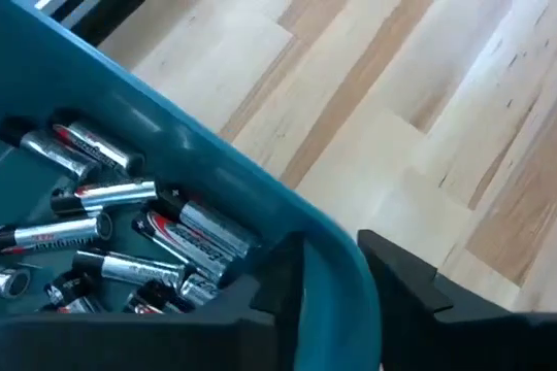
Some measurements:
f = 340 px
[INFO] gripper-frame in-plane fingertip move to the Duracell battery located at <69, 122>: left 124 millimeters; up 31 millimeters
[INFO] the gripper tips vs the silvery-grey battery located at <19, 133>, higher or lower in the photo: lower
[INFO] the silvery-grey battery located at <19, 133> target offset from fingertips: left 149 millimeters; up 25 millimeters; forward 63 millimeters
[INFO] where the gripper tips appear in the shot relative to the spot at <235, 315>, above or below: above
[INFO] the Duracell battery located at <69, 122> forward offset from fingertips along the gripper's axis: 65 millimeters
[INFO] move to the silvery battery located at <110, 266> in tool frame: left 100 millimeters; down 31 millimeters; forward 35 millimeters
